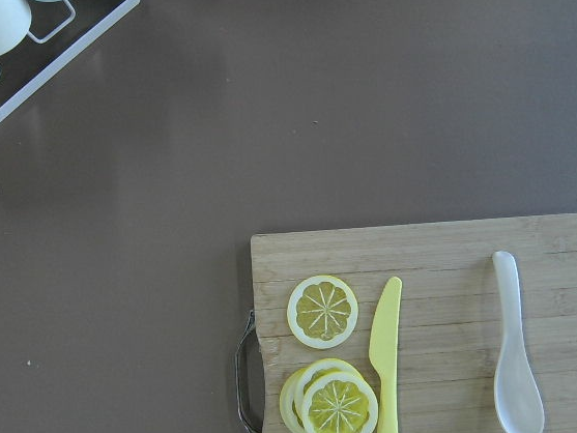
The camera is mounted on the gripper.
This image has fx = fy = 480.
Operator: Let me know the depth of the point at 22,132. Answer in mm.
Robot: Approx. 424 millimetres.
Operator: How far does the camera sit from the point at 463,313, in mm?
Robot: Approx. 403 millimetres.
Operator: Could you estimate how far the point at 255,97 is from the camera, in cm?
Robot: Approx. 44.5 centimetres.
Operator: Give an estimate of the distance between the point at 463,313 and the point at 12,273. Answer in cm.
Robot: Approx. 37.9 centimetres.
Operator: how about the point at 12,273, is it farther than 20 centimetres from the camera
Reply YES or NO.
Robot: YES.
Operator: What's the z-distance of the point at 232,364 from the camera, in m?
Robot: Approx. 0.397 metres.
